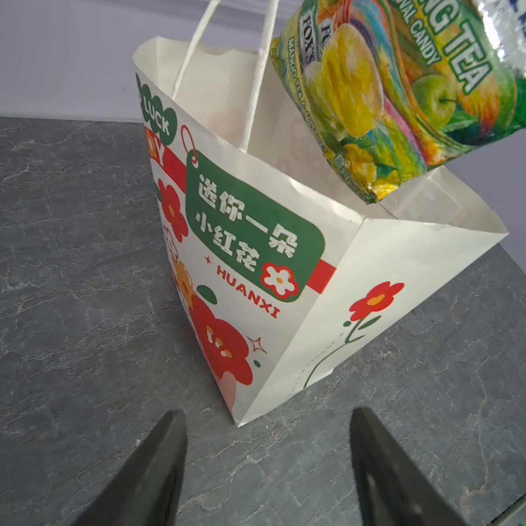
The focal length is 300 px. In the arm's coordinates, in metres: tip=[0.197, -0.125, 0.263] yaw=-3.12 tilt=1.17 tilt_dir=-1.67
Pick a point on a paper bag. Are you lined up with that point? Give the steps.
Paper bag: at (300, 267)
Where the gripper would land if it went straight down: (189, 489)
Gap right in the image ≈ 0.029 m
Gap up in the image ≈ 0.079 m
Image right, in the arm's axes = (cos(yaw), sin(yaw)) = (cos(-3.12), sin(-3.12)) = (-1.000, -0.022)
Image up, in the arm's axes = (-sin(yaw), cos(yaw)) = (0.022, -1.000)
Move = gap right × image right + gap up × image up = 0.029 × (-1.000, -0.022) + 0.079 × (0.022, -1.000) = (-0.027, -0.080) m
New position = tip + move = (0.197, -0.125) + (-0.027, -0.080) = (0.170, -0.205) m
Length of the move = √((-0.027)² + (-0.080)²) = 0.084 m
Lined up (within 0.02 m)? 0.084 ≥ 0.02, so no
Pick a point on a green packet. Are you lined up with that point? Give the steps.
Green packet: at (411, 81)
Where the gripper would land if it went straight down: (189, 489)
Gap right in the image ≈ 0.061 m
Gap up in the image ≈ 0.135 m
Image right, in the arm's axes = (cos(yaw), sin(yaw)) = (cos(-3.12), sin(-3.12)) = (-1.000, -0.022)
Image up, in the arm's axes = (-sin(yaw), cos(yaw)) = (0.022, -1.000)
Move = gap right × image right + gap up × image up = 0.061 × (-1.000, -0.022) + 0.135 × (0.022, -1.000) = (-0.058, -0.136) m
New position = tip + move = (0.197, -0.125) + (-0.058, -0.136) = (0.139, -0.261) m
Length of the move = √((-0.058)² + (-0.136)²) = 0.148 m
Lined up (within 0.02 m)? 0.148 ≥ 0.02, so no
